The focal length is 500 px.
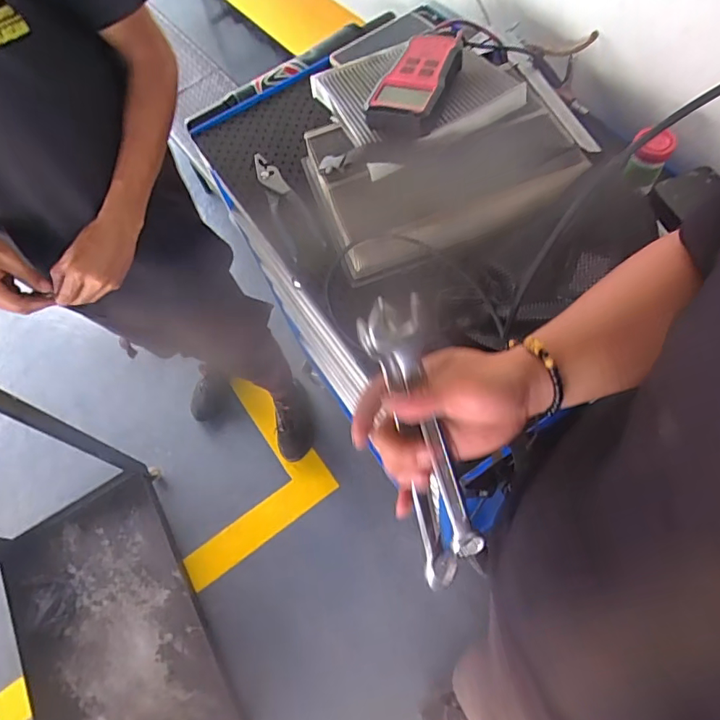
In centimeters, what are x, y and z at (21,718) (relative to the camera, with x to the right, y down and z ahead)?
(-85.5, 90.6, 126.5)

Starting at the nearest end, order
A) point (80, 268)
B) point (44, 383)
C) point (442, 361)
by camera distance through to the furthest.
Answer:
point (442, 361) < point (80, 268) < point (44, 383)

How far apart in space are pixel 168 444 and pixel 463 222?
124.9cm

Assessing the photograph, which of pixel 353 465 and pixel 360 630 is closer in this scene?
pixel 360 630

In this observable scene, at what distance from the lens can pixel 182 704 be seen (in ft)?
3.96

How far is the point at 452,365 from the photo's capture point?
1.205 feet

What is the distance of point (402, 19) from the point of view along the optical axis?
0.80 meters

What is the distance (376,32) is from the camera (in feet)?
2.67

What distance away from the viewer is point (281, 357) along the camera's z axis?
4.751ft

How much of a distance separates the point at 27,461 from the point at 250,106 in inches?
55.43

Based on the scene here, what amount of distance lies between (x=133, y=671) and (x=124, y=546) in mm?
306

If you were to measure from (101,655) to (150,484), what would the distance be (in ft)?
1.42

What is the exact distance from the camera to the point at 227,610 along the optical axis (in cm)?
132.3

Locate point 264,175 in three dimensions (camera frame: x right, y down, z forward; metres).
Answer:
(-0.135, -0.259, 0.704)

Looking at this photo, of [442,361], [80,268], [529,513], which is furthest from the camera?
[80,268]

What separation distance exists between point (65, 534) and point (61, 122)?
48.92 inches

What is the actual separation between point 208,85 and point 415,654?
5.938 ft

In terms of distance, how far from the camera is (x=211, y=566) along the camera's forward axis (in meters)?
1.39

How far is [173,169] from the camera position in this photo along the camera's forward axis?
865 millimetres

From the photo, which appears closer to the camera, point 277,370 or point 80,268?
point 80,268

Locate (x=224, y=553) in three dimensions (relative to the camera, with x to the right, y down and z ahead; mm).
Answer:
(-380, 543, 1403)

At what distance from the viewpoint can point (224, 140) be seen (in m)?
0.76

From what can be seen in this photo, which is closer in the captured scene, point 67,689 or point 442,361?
point 442,361
